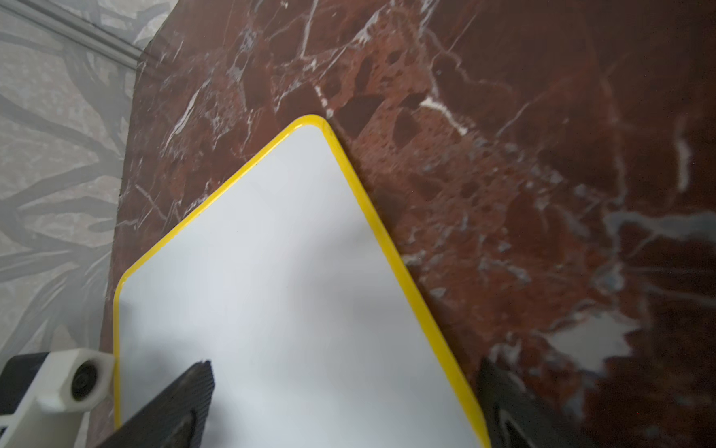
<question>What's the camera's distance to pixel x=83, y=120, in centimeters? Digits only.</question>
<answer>43.0</answer>
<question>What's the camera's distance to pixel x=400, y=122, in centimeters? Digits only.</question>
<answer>13.3</answer>
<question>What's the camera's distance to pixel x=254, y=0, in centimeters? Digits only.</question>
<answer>23.2</answer>
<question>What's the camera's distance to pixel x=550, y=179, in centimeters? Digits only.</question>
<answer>9.7</answer>
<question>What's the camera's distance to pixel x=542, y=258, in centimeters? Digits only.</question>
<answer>9.6</answer>
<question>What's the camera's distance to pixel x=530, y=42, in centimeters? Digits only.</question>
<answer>10.5</answer>
